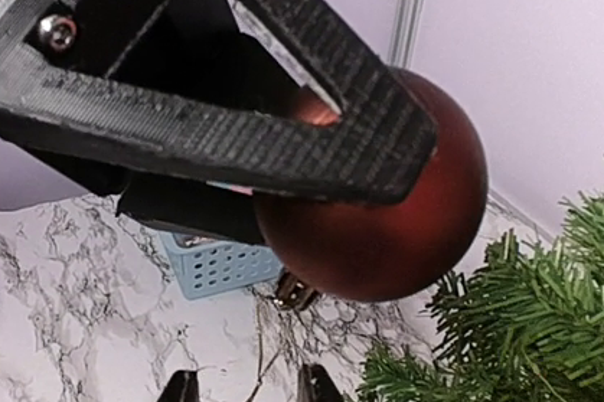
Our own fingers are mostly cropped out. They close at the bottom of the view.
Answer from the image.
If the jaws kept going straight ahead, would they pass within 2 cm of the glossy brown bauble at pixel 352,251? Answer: Nope
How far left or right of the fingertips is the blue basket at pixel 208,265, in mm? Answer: Left 33 mm
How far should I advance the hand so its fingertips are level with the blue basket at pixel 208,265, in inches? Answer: 12.3 in
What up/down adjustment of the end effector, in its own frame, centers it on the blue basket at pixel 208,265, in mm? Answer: Down 232 mm
